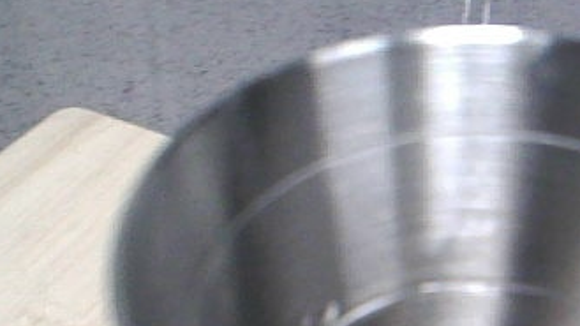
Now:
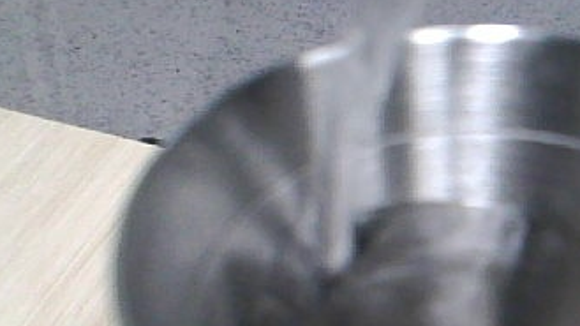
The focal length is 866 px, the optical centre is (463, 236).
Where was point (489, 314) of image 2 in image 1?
moved
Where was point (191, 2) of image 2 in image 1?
[310, 34]
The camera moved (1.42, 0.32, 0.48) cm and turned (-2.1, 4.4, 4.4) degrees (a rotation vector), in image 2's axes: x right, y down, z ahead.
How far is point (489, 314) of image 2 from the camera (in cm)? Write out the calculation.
Same point in image 1: it moved, so can't triangulate
Estimated depth ≈ 13.4 cm
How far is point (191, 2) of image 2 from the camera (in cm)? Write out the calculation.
Same point in image 1: (310, 34)
Lens distortion: small
Without the rotation = (310, 34) rotated by (2.1, -4.4, -4.4) degrees = (222, 12)
Shift in x = 222 - 191 = 31 px
Pixels from centre = 222 - 463 = -241 px
Depth = (focal length * move right - pixels from centre * move ahead) / shift = (866 * 1.42 - (-241) * 0.48) / 31 = (1229.72 - (-115.68)) / 31 = 1345.4 / 31 = 43.4 cm
